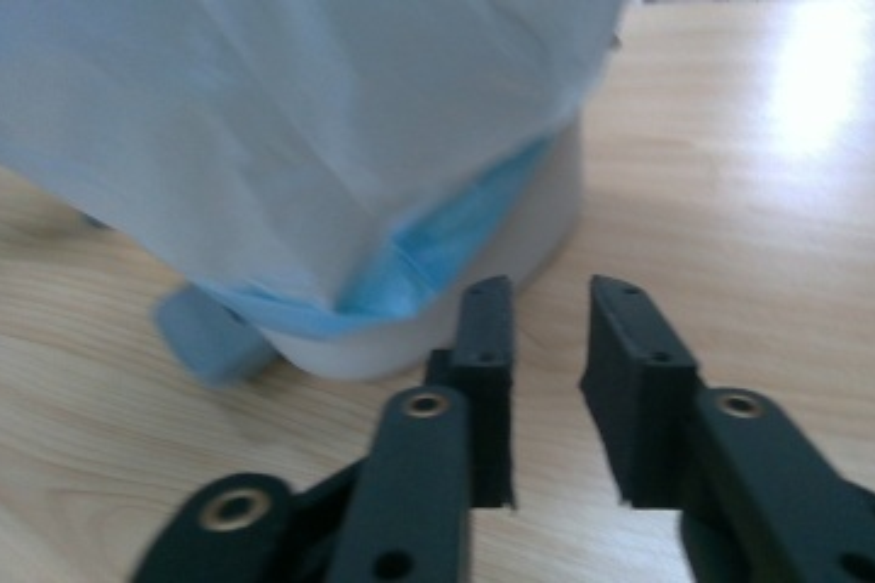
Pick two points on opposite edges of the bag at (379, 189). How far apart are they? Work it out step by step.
Actual span ≈ 19.3 cm
Opposite edges: (49, 189), (579, 189)
Span in the image = 579 − 49 = 530 px
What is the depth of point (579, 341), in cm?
22.4
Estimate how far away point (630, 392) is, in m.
0.077
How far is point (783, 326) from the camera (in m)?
0.212
